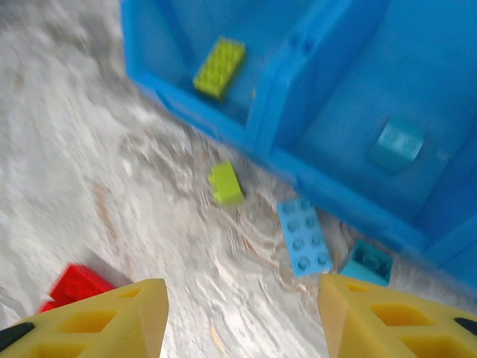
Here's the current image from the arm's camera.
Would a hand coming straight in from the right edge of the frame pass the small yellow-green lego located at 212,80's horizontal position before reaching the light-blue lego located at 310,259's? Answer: no
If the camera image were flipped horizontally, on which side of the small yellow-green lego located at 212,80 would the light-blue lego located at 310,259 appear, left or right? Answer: left
